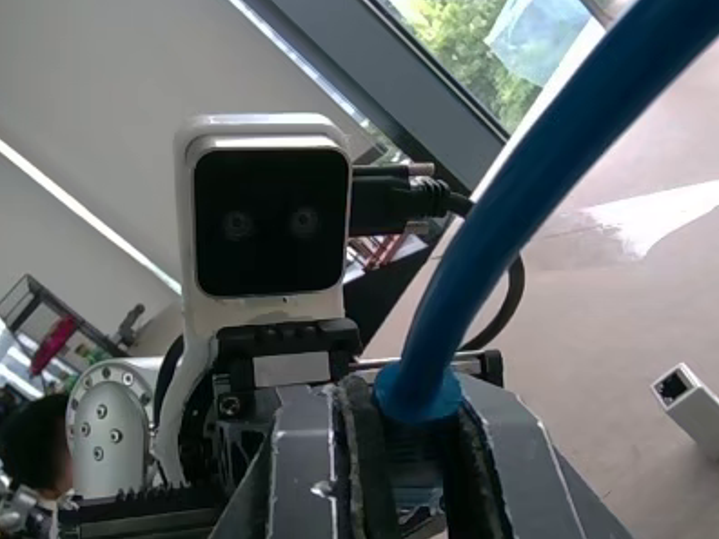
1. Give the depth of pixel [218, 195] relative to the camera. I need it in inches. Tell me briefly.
Close to 7.3 inches.
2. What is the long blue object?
A network cable
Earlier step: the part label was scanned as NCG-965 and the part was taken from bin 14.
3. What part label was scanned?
The scanned part label was NCG-965.
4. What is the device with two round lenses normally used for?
It is used to capture images of what is in front of it.
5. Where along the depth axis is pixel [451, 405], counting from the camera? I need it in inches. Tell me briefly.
Roughly 3.2 inches from the viewpoint.
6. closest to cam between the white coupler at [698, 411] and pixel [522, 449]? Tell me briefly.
Pixel [522, 449], it seems.
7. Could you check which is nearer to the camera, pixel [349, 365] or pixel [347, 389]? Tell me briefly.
Pixel [347, 389] sits closer.
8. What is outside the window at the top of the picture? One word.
Trees
